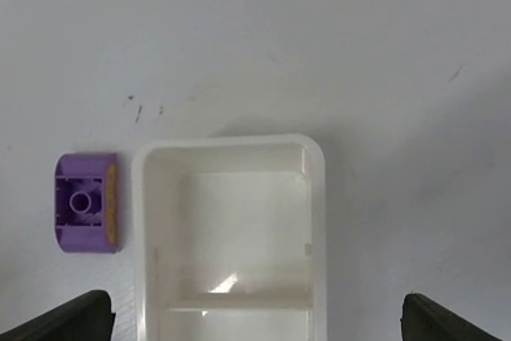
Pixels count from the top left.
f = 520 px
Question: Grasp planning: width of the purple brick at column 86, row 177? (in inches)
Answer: 1.4 inches

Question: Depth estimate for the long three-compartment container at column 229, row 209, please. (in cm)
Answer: 31.9 centimetres

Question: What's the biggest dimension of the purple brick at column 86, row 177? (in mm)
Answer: 59 millimetres

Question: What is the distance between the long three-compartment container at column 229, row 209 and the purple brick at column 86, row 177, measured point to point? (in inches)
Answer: 3.4 inches

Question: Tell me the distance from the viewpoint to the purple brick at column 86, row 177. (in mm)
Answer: 307 millimetres

